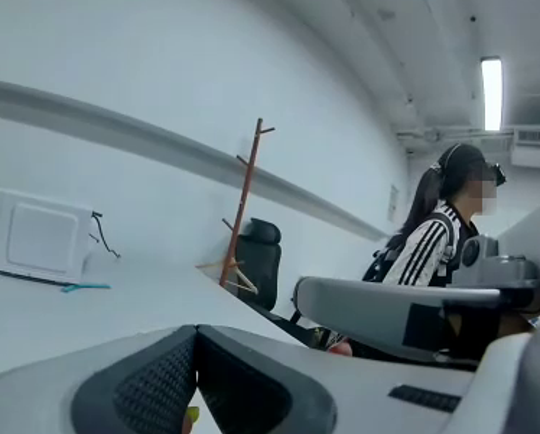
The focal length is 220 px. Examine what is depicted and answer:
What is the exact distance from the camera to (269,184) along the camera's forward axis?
175.9 cm

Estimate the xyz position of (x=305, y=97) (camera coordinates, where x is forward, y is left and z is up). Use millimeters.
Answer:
(1837, -350, 1020)

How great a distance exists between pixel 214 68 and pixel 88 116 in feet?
2.710

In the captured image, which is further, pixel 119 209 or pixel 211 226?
pixel 211 226

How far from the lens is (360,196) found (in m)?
2.646

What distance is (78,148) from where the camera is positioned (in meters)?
0.815

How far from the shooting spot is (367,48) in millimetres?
2063

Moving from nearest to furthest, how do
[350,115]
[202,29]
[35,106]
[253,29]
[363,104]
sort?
[35,106]
[202,29]
[253,29]
[350,115]
[363,104]

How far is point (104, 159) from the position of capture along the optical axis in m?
0.921

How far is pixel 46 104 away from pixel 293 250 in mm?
2128

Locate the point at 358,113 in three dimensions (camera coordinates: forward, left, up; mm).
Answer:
(2563, -1108, 1202)

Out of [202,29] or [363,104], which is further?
[363,104]

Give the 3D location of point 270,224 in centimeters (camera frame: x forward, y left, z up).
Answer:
(171.3, -0.7, -6.1)

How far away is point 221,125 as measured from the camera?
4.178ft

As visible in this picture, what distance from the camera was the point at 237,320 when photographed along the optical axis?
68.7cm

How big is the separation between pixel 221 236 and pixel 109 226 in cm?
76.3

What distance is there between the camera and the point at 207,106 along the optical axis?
1.194m

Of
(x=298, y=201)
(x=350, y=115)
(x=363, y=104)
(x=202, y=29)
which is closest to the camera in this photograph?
(x=202, y=29)

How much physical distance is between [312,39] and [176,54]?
1.550 meters

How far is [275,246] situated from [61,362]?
173.2 centimetres

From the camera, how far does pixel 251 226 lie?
5.207 feet

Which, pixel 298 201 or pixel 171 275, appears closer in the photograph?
pixel 171 275

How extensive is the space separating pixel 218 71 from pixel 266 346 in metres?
1.538
